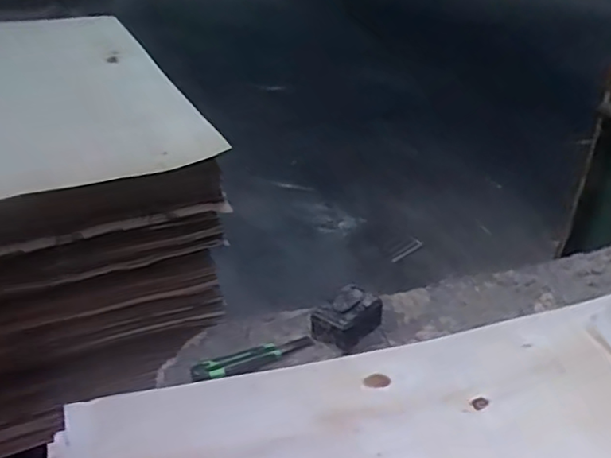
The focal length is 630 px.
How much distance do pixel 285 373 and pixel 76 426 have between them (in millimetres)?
262

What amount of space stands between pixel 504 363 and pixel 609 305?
0.21m

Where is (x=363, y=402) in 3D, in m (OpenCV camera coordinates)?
(0.075, 0.222, 0.808)

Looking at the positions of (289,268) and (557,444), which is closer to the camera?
(557,444)

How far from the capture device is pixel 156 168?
4.128ft

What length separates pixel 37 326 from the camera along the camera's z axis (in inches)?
51.26

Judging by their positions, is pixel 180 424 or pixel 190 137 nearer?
pixel 180 424

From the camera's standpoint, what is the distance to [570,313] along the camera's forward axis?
3.094 feet

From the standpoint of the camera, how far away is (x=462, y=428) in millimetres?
778

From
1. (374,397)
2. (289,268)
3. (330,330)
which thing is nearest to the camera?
(374,397)

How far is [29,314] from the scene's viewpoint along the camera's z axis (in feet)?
4.19

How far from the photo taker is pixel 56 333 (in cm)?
133.2

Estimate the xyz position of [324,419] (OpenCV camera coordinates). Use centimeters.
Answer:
(2.4, 23.4, 77.7)

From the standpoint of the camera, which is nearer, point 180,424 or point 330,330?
point 180,424

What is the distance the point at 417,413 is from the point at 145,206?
0.73 metres

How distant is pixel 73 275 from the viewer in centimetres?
127.4

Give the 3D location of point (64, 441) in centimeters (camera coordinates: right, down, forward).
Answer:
(-26.7, 23.6, 70.3)

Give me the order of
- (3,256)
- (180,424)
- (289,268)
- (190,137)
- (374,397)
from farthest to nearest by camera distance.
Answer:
1. (289,268)
2. (190,137)
3. (3,256)
4. (374,397)
5. (180,424)

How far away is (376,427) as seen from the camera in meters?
0.78

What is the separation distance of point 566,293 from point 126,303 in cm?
89.7

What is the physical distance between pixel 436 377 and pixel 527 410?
0.394 ft

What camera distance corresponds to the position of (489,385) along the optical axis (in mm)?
832

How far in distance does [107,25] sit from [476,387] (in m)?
1.43
